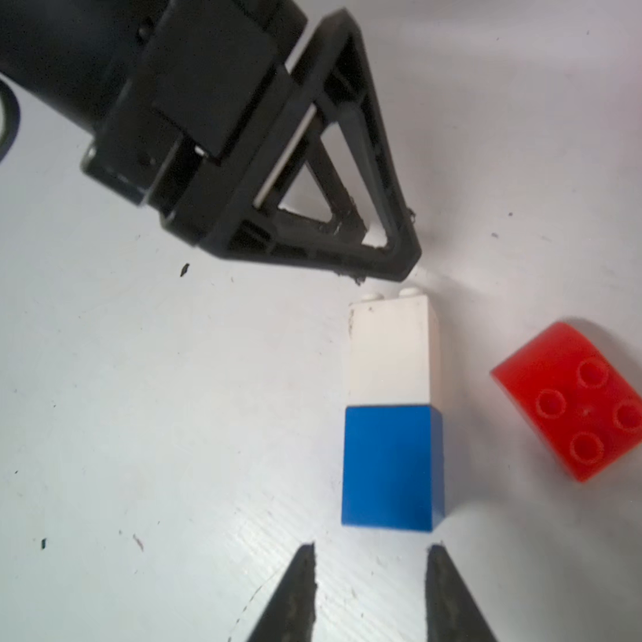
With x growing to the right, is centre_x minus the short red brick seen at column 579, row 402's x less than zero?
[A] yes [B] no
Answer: [A] yes
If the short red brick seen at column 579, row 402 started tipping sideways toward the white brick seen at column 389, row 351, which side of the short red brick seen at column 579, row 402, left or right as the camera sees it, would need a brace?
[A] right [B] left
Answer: [B] left
